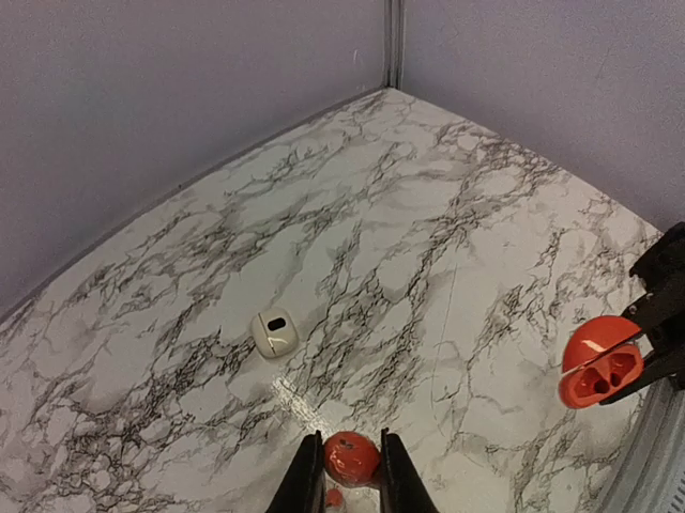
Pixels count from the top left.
[INFO] width of the small white pebble-shaped case in scene: 1.7 in
[INFO] depth of the small white pebble-shaped case: 14.5 in
